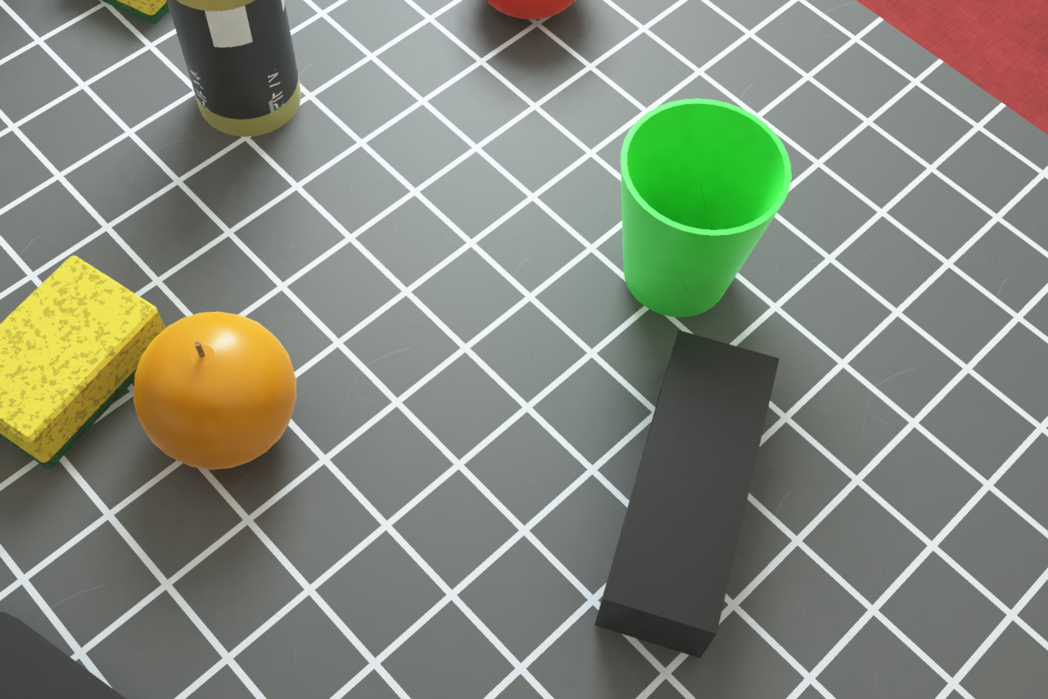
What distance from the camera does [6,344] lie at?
1.847 feet

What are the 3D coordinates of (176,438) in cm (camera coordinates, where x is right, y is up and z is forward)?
(-15.4, -3.9, 52.6)

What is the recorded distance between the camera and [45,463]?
1.849 feet

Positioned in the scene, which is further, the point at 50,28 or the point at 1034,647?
the point at 50,28

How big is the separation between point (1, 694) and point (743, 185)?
1.369 ft

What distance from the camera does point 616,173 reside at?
669 millimetres

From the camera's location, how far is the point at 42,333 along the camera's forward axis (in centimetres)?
56.7

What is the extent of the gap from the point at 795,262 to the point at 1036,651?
229 mm

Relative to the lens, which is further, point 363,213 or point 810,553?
point 363,213

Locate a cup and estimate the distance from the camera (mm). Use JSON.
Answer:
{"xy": [699, 189], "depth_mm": 621}

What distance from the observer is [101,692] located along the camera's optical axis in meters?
0.509

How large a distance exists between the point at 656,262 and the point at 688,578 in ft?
0.511

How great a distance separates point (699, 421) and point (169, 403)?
0.786 ft

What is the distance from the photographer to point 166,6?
2.330ft

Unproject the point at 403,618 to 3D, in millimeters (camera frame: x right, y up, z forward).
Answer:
(-55, -123, 540)

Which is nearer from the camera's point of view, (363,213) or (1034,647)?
(1034,647)

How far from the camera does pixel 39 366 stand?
558 mm

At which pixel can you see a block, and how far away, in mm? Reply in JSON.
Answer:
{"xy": [689, 496], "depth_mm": 532}

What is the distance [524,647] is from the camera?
536mm
